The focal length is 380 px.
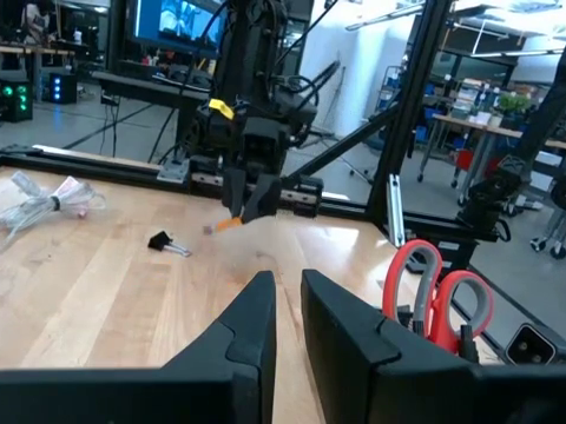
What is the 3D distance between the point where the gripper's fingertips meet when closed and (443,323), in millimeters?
176

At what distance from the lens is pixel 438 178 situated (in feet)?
18.747

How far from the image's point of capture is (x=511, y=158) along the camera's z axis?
31.31 inches

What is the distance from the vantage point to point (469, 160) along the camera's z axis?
5116 mm

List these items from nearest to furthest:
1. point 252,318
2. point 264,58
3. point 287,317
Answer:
point 252,318 → point 287,317 → point 264,58

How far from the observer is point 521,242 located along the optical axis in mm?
3991

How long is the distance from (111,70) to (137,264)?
1.085 meters

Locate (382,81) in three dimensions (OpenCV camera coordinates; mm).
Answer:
(1379, -1828, 5502)

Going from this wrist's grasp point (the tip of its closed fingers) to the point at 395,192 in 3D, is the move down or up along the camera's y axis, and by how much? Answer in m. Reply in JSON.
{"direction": "up", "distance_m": 0.057}

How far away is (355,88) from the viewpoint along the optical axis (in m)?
5.633

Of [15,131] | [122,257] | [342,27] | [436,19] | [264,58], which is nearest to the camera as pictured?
[122,257]

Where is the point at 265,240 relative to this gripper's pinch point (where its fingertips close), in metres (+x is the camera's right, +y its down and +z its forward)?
(-0.028, 0.025, 0.485)

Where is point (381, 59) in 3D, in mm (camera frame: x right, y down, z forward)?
(1353, -2127, 5459)

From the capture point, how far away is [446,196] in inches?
192.01

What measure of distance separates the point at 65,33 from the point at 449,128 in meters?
5.474

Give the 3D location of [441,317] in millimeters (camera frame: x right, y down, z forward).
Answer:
(99, 66, 247)

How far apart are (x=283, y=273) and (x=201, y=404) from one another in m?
0.477

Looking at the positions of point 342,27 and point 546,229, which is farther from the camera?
point 342,27

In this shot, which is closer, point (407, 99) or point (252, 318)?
point (252, 318)

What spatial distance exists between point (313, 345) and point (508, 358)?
419mm

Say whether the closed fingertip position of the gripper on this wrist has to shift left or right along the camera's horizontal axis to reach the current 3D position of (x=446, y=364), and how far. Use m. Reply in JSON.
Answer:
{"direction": "right", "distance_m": 0.024}

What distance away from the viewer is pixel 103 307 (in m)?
0.358

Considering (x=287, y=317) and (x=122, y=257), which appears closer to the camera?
(x=287, y=317)

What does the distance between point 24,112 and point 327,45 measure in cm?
414.1

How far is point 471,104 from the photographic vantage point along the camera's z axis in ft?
16.621

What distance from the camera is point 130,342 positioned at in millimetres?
325

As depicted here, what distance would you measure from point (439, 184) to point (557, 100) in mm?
5092
